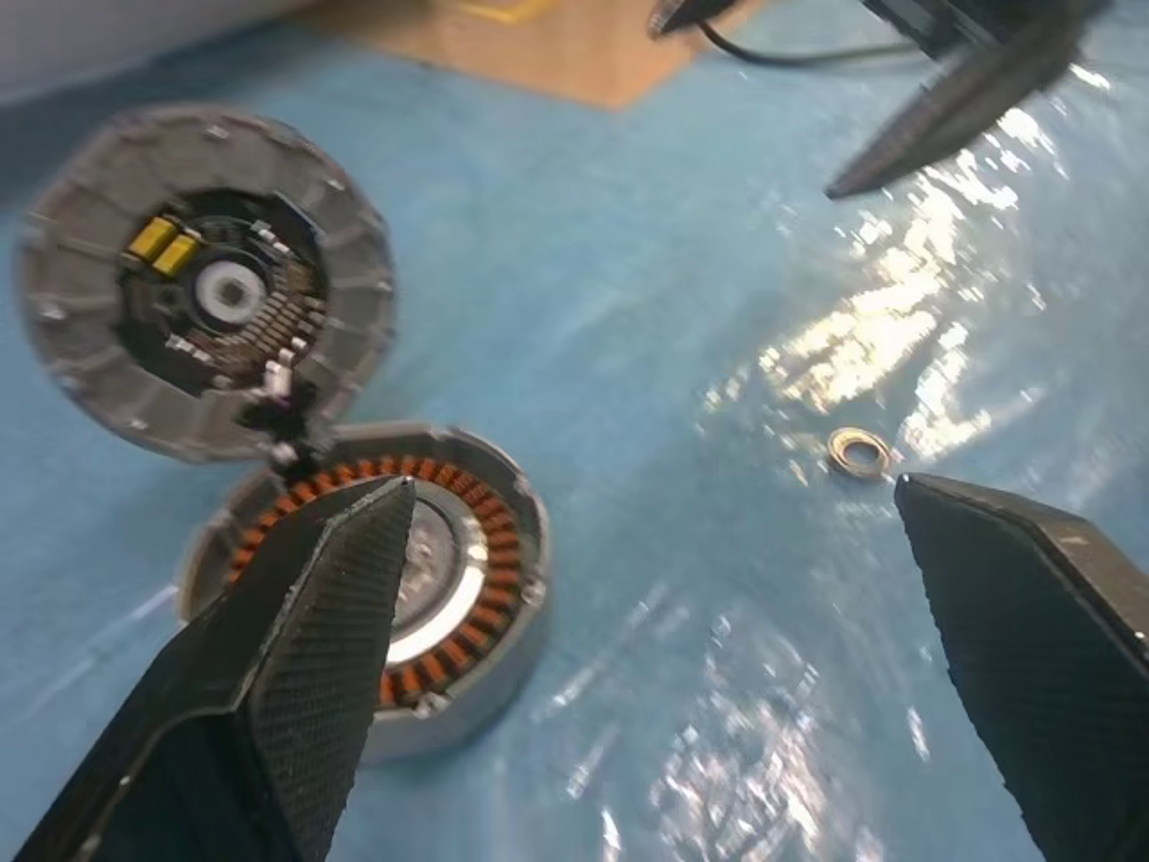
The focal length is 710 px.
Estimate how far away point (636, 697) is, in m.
0.19
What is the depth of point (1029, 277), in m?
0.32
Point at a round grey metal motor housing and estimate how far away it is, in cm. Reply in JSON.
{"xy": [198, 246], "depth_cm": 18.0}
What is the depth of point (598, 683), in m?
0.19
